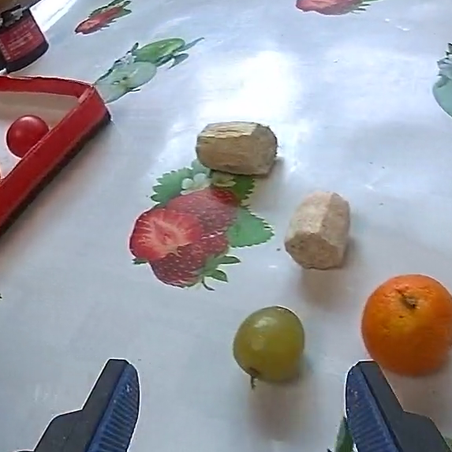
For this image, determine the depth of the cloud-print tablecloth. No cloud-print tablecloth in this image
Locate the red-rimmed tray with one point. [3, 199]
Locate the green grape and estimate the distance from the camera (millimetres). [268, 343], 167 millimeters
Quick one: depth of the fruit-print tablecloth at [383, 80]? 277 millimeters
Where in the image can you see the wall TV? Not in the image
